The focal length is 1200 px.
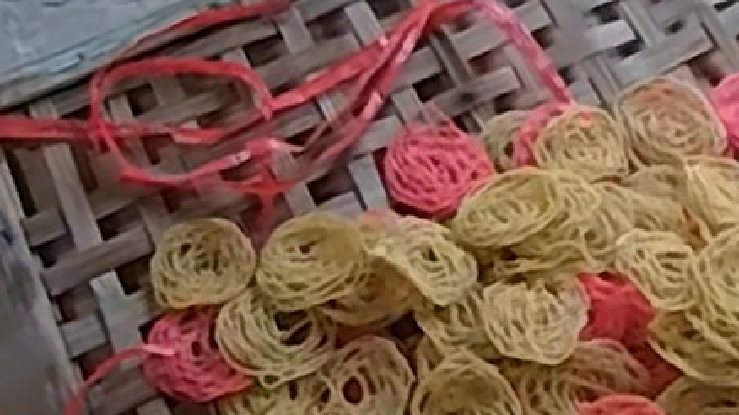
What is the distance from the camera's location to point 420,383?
0.674 meters

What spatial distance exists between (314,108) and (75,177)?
159 mm

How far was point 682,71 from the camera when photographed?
797 mm

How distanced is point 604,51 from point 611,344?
22.8 centimetres

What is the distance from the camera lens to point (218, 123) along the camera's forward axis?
0.770 metres

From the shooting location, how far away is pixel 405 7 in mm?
816

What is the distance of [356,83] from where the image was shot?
78.3 cm

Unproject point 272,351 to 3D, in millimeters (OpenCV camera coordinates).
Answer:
(-56, 83, 693)

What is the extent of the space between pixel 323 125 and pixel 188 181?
0.094 metres

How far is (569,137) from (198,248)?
9.51 inches

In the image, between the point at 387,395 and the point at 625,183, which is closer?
the point at 387,395

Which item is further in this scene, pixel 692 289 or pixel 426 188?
pixel 426 188

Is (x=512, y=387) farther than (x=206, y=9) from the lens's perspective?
No

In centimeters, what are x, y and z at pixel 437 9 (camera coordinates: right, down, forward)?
(4.6, -13.3, 80.8)

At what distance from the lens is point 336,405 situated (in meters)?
0.679

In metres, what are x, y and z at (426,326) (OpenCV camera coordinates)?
(0.032, 0.068, 0.691)

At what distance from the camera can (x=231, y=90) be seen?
0.772m

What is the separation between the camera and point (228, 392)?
2.249 ft

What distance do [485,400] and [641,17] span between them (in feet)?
1.020

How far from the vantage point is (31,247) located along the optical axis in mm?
721

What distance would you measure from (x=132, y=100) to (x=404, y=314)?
0.232m
